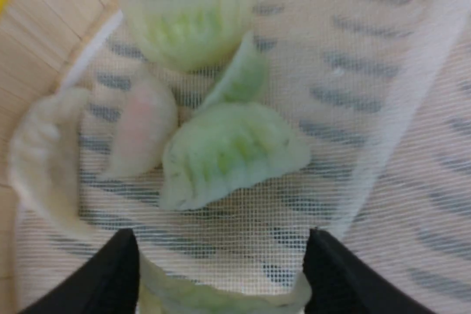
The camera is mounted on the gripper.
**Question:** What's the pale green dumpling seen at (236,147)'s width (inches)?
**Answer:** About 1.2 inches

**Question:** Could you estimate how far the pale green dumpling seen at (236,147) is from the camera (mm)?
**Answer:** About 136 millimeters

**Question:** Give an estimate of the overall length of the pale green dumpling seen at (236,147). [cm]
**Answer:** About 4.9 centimeters

